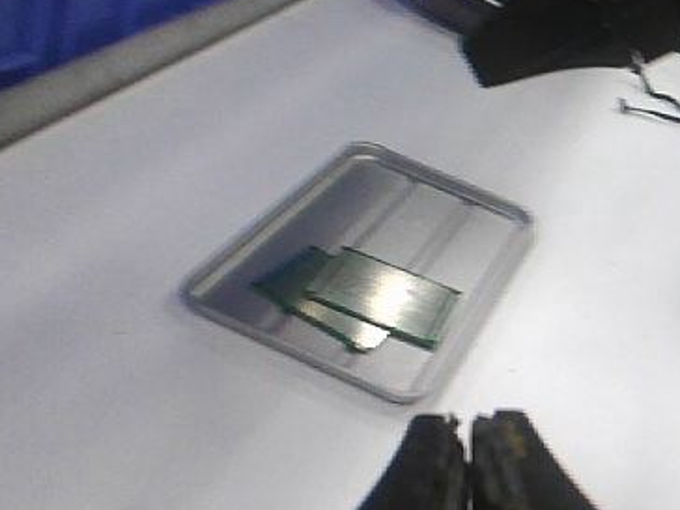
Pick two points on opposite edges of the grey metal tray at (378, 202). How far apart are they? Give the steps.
Real size ≈ 15.2 cm
Opposite edges: (264, 216), (484, 318)
Apparent size = √((484 − 264)² + (318 − 216)²) = 242 px
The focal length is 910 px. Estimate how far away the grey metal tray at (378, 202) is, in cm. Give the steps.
Distance from the camera = focal length × real size ÷ apparent size = 910 × 15.2 ÷ 242 = 57.2 cm
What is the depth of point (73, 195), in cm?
55.1
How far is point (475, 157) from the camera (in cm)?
72.8
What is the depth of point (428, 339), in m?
0.52
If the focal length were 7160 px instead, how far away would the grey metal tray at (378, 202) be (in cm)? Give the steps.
Distance from the camera = focal length × real size ÷ apparent size = 7160 × 15.2 ÷ 242 = 449.7 cm
